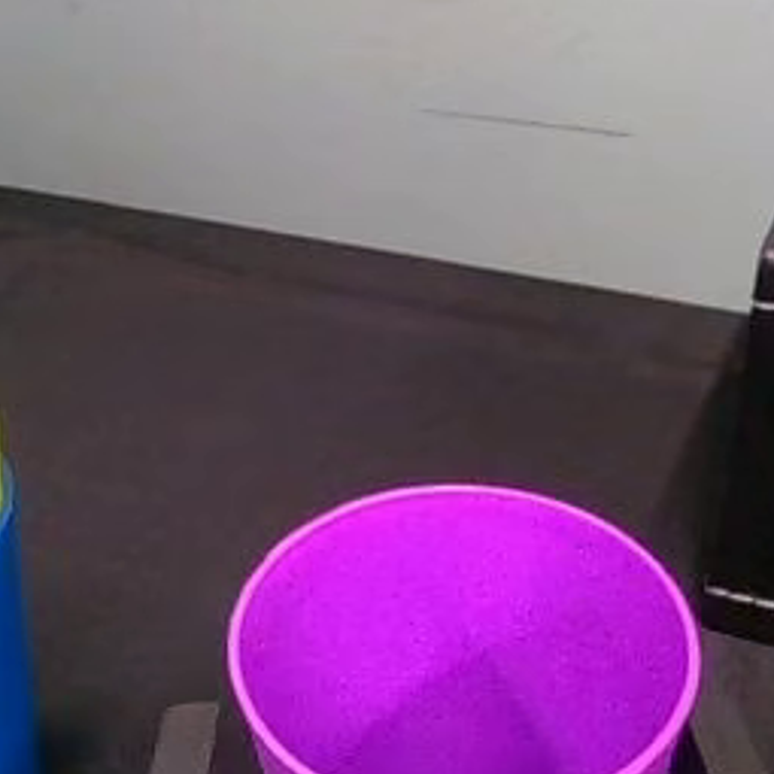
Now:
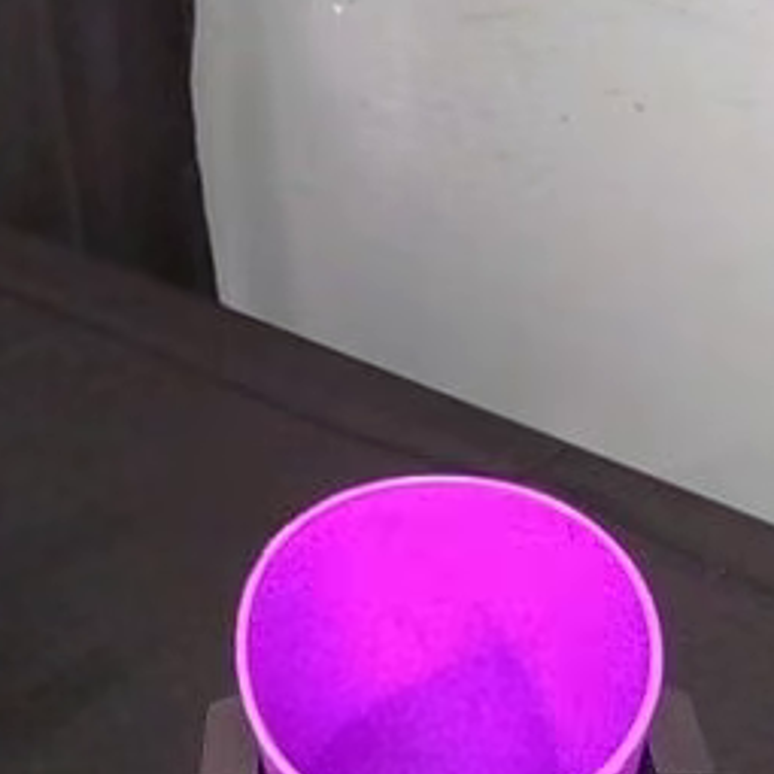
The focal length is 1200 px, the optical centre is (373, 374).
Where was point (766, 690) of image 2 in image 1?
[302, 362]
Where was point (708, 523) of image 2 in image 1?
[254, 245]
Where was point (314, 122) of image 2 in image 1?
out of view
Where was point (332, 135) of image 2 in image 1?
out of view
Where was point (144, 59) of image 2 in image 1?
out of view
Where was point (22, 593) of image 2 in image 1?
out of view
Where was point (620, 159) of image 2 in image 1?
out of view
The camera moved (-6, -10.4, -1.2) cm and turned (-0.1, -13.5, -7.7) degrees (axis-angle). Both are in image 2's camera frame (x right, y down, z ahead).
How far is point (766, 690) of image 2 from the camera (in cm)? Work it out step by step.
In image 1: (302, 362)
Lens distortion: small
With the camera's turn undone = (302, 362) rotated by (0.1, 13.5, 7.7) degrees = (589, 369)
Parallax in y = 369 - 690 = -321 px
Pixels from centre = 369 - 374 = -5 px
Depth = (focal length · move down - pixels from centre · move ahead) / parallax = (1200 · (-10.4) - (-5) · (-1.2)) / (-321) = (-12480 - 6) / (-321) = -12486 / (-321) = 38.9 cm
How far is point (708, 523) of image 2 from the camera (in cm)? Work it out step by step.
In image 1: (254, 245)
Lens distortion: small
With the camera's turn undone = (254, 245) rotated by (0.1, 13.5, 7.7) degrees = (556, 246)
Parallax in y = 246 - 523 = -277 px
Pixels from centre = 246 - 374 = -128 px
Depth = (focal length · move down - pixels from centre · move ahead) / parallax = (1200 · (-10.4) - (-128) · (-1.2)) / (-277) = (-12480 - 153.6) / (-277) = -12633.6 / (-277) = 45.6 cm
